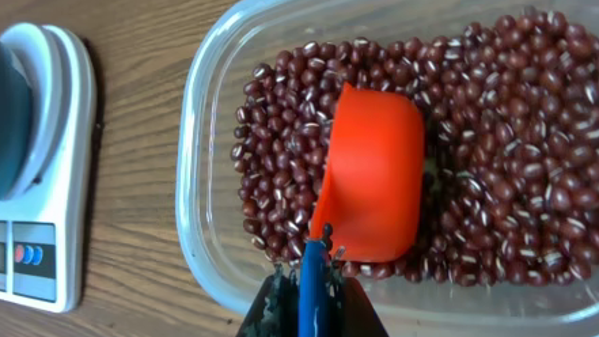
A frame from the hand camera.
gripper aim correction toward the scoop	right by 14 mm, up by 0 mm
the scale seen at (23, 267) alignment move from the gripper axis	left by 229 mm, down by 154 mm
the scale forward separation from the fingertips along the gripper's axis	185 mm
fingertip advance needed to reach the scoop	46 mm
